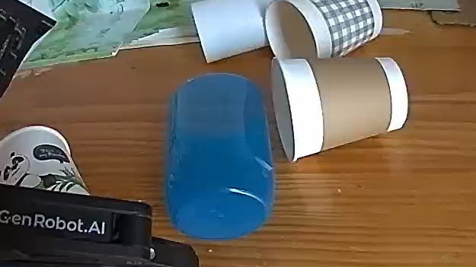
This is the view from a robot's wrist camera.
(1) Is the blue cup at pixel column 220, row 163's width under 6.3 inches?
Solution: Yes.
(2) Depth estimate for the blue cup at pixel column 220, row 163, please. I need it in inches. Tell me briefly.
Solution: Close to 10.7 inches.
